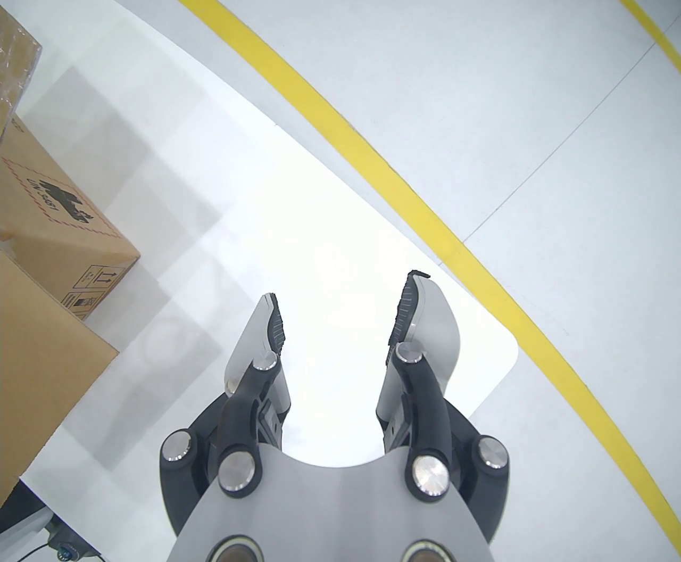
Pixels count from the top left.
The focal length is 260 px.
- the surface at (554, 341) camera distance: 97.5 cm.
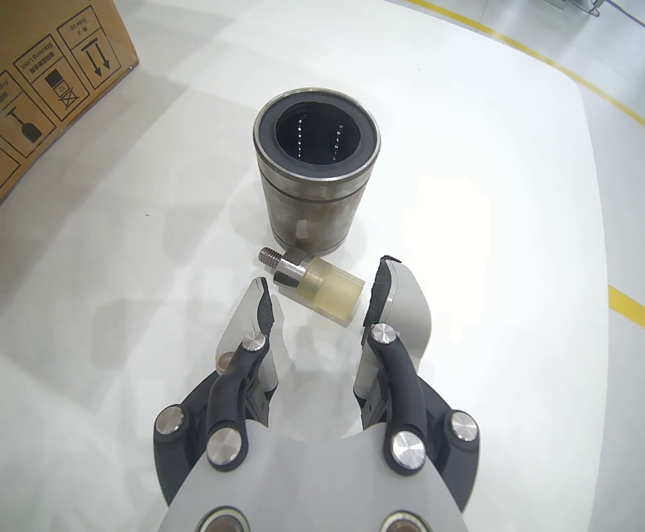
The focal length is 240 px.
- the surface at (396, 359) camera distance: 7.3 cm.
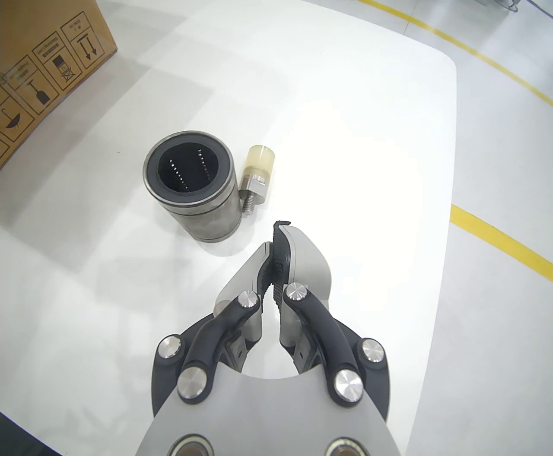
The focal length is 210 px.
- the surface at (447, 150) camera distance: 23.2 cm.
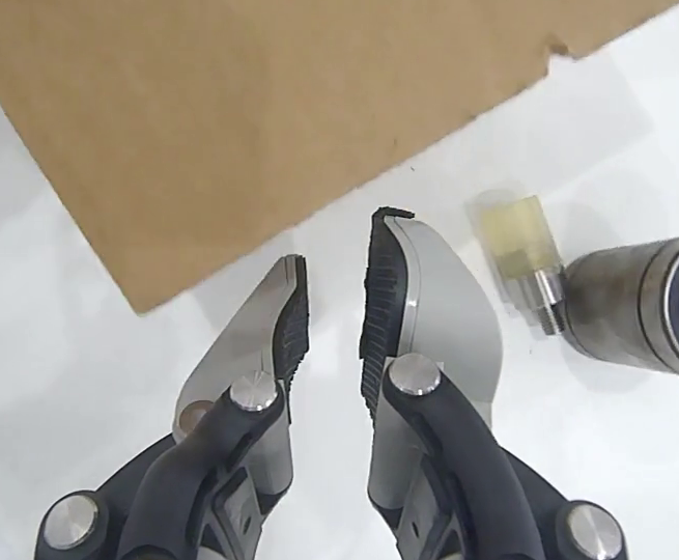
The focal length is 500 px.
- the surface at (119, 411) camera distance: 21.8 cm.
